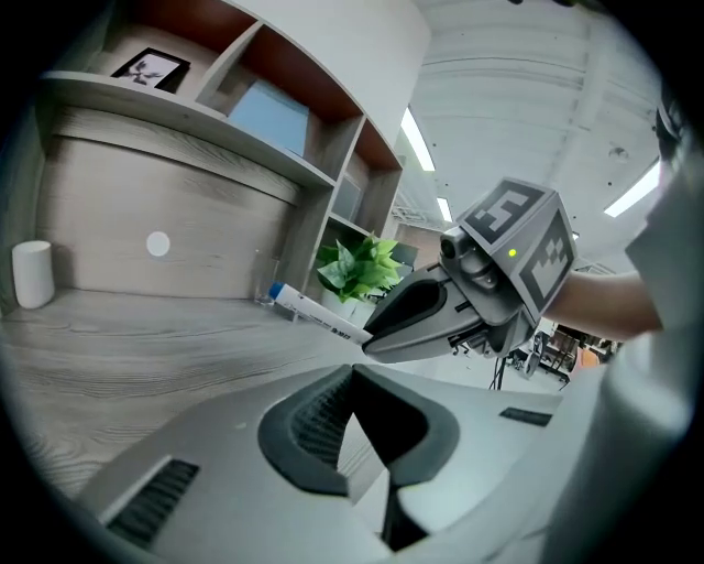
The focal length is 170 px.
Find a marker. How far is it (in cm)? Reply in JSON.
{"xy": [318, 313], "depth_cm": 13.2}
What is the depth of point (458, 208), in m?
3.62
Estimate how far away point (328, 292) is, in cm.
40.8
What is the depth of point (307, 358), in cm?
27.9
